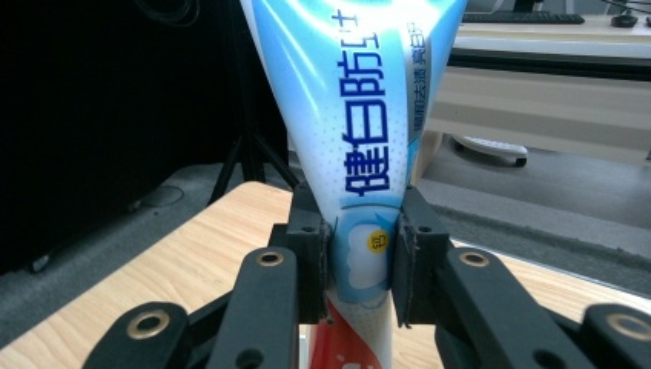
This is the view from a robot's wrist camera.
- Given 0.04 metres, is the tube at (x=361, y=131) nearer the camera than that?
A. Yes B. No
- B. No
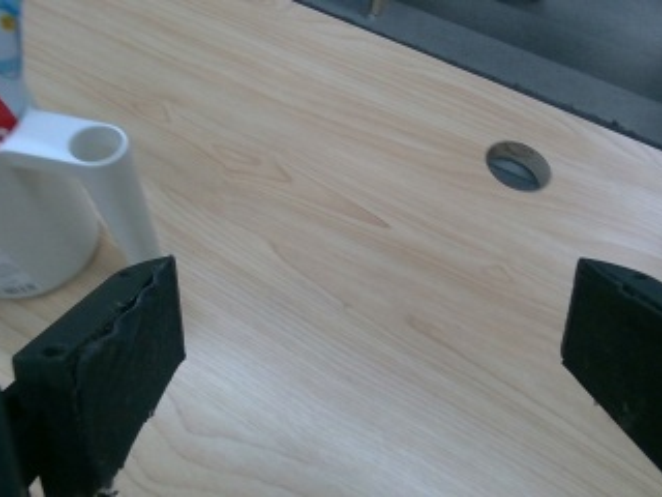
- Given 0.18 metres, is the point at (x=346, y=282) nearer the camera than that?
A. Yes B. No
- B. No
